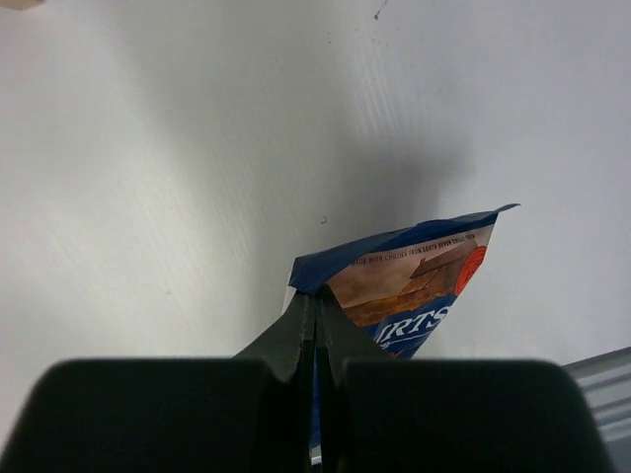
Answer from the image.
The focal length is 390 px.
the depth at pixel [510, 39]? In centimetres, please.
22.4 cm
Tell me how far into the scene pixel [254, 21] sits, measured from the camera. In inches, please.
8.3 in
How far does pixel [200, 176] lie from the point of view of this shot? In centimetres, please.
24.0 cm
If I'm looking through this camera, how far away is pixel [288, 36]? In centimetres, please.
21.5 cm
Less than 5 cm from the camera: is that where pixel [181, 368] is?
Yes
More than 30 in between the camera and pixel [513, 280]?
No
